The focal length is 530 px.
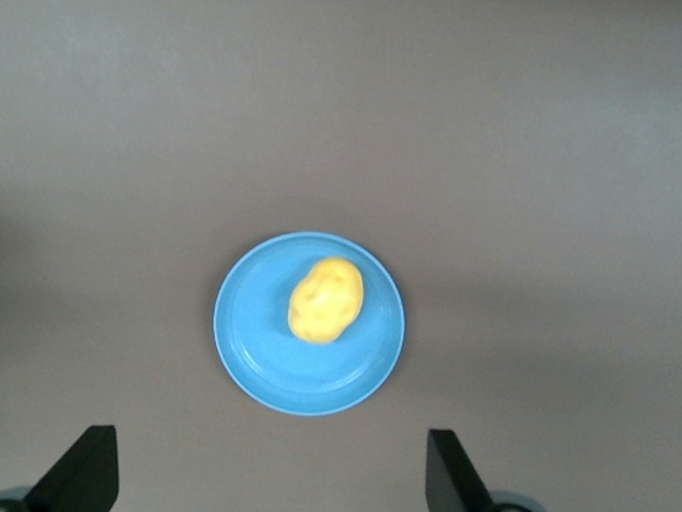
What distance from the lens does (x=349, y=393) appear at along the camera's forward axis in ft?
1.858

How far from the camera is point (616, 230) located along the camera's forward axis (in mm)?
561

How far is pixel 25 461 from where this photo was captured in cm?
59.1

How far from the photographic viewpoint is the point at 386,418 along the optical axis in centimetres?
59.2

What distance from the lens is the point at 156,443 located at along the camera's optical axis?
591mm

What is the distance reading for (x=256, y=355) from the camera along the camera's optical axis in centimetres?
56.4

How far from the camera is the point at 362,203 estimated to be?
54.8cm

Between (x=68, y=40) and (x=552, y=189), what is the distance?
1.692 ft

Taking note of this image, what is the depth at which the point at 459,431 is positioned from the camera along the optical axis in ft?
1.959

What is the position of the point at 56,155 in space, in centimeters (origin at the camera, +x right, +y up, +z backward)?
(-29.8, 10.5, -53.0)

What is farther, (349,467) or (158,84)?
(349,467)

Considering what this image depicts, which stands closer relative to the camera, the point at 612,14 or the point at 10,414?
the point at 612,14

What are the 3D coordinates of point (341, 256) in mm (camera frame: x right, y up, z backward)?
(0, 0, -547)

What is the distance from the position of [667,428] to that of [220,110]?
59.8 cm

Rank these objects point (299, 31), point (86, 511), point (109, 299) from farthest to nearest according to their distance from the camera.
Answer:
1. point (109, 299)
2. point (299, 31)
3. point (86, 511)

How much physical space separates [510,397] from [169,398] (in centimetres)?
37.9

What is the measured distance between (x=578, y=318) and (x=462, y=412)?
161 millimetres

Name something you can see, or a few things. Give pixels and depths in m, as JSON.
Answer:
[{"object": "plate", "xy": [310, 383], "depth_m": 0.571}, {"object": "potato", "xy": [326, 298], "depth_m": 0.514}]
